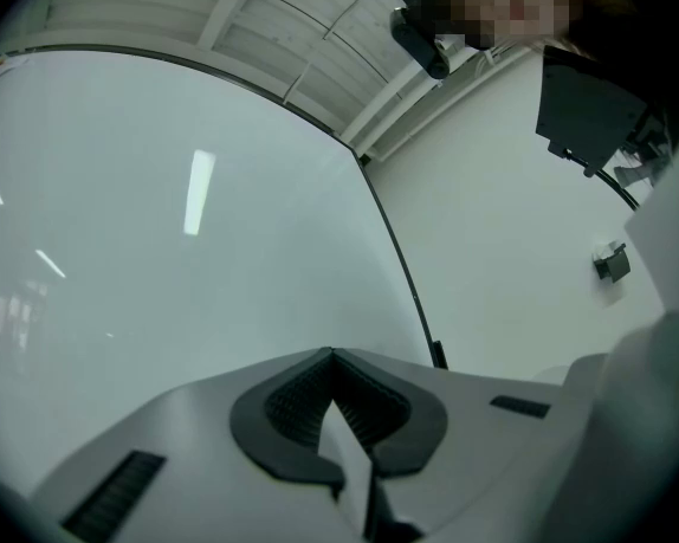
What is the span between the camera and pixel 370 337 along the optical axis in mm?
215

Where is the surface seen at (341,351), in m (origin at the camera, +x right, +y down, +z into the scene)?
(0.001, 0.047, 0.099)

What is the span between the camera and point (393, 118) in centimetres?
109.0

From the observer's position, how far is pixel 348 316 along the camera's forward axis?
0.670ft

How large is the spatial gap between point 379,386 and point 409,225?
1402mm

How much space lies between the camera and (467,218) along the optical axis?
1013 mm

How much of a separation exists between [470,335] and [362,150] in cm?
157.0

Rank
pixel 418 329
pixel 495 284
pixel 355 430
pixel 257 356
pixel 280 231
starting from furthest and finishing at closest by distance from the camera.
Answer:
pixel 495 284, pixel 418 329, pixel 280 231, pixel 257 356, pixel 355 430

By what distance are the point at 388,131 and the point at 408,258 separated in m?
1.311

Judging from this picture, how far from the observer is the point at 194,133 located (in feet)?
0.493

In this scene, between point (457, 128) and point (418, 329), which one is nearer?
point (418, 329)

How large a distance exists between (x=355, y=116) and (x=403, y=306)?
1831mm

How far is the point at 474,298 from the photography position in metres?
0.937

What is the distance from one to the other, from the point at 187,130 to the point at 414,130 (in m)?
1.712

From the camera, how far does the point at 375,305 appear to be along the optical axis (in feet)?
0.800

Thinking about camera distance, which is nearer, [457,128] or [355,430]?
[355,430]

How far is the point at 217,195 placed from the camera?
0.494 ft

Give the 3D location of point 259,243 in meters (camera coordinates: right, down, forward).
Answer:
(-0.079, -0.028, 0.166)

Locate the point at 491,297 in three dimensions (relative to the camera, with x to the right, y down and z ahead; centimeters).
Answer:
(89.0, 15.8, 87.1)

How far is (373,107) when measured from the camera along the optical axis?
0.979m

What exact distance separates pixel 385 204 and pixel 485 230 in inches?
32.51

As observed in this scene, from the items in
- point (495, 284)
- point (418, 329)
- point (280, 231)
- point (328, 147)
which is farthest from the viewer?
point (495, 284)
